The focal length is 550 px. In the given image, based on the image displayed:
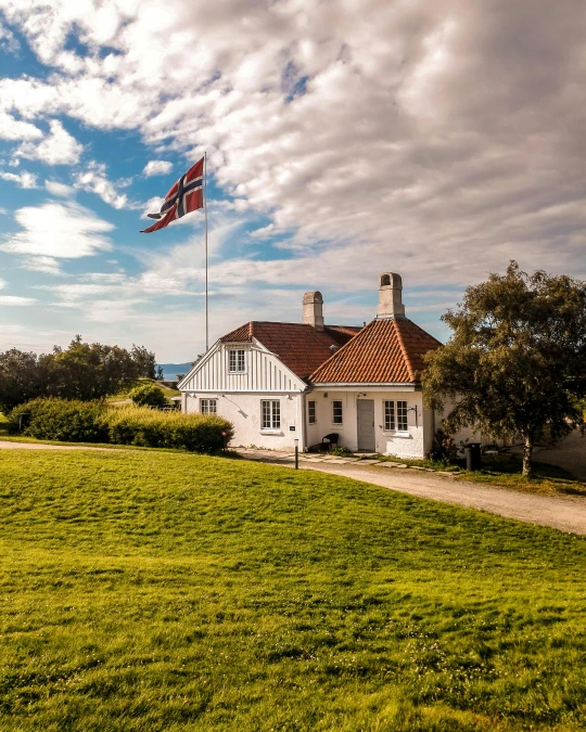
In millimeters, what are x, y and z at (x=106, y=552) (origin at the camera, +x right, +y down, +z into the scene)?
(-3453, 3465, 10191)

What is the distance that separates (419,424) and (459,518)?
979 cm

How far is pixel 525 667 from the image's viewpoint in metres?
6.28

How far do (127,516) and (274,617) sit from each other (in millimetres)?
6142

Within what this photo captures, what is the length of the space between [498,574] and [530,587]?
95cm

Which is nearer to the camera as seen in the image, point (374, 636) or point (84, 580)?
point (374, 636)

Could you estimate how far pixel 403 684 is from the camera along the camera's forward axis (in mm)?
5811

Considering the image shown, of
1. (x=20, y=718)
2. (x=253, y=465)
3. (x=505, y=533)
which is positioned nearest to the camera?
(x=20, y=718)

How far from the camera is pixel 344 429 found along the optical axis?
85.4 feet

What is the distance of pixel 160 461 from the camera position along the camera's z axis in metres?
18.1

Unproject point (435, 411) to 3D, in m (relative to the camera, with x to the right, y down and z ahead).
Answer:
(6.21, 1.98, 23.82)

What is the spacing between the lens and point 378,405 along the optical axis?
2471cm

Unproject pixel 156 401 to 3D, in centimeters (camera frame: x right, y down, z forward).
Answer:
(-1033, 272, 4156)

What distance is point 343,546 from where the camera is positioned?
1097cm

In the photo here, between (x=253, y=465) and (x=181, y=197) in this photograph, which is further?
(x=181, y=197)

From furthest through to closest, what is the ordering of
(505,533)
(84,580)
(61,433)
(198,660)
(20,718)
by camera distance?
(61,433), (505,533), (84,580), (198,660), (20,718)

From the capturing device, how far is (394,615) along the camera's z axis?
7.57 m

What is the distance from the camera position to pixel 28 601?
7454mm

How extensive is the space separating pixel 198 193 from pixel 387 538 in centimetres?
2435

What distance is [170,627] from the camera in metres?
6.87

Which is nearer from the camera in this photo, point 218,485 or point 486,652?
point 486,652

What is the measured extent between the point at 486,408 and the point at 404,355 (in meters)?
5.87

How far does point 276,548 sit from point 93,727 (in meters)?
5.93
